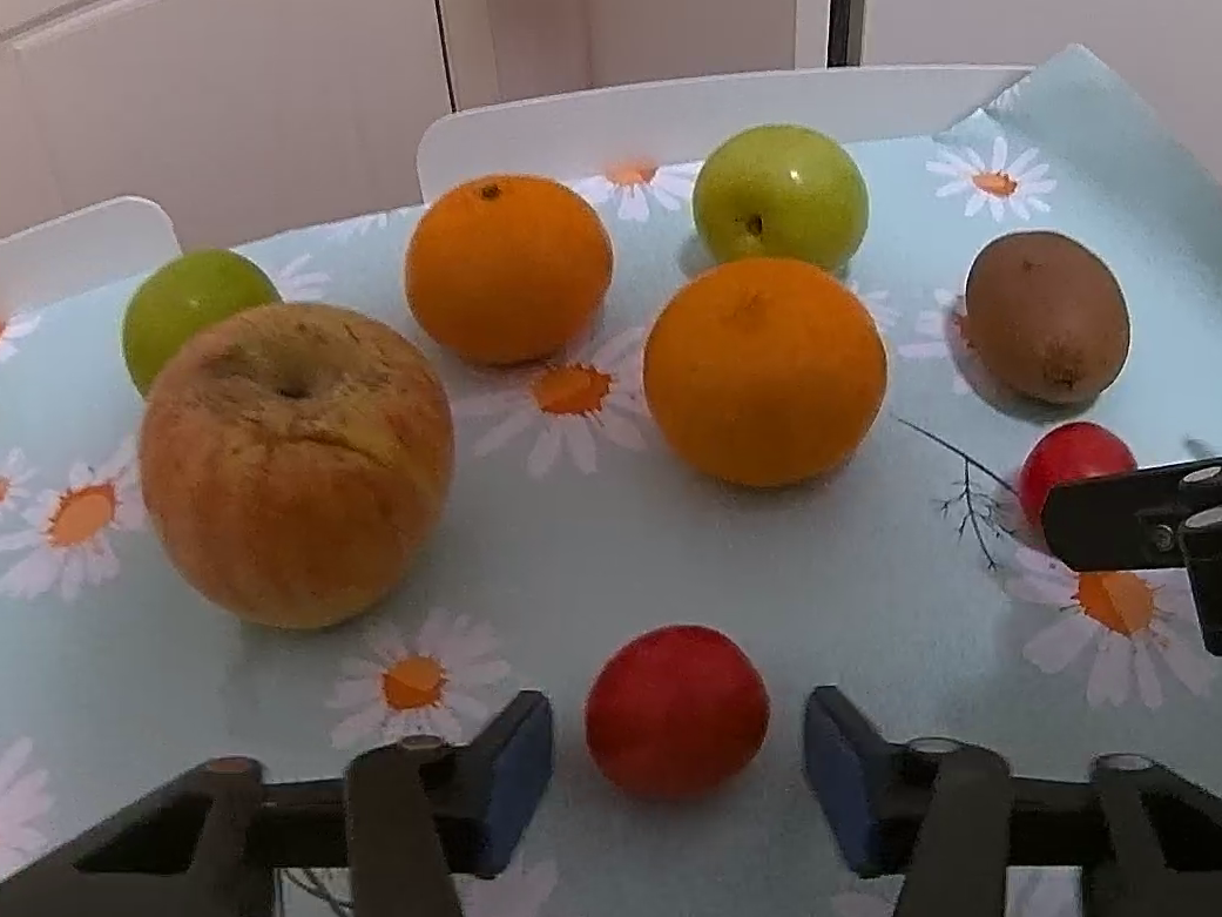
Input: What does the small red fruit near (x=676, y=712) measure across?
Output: ~3.2 cm
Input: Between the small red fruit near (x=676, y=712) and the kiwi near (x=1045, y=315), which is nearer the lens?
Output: the small red fruit
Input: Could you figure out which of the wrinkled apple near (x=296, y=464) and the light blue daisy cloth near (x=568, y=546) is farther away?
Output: the light blue daisy cloth
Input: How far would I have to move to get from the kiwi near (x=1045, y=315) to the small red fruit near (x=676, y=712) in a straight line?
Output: ~15.2 cm
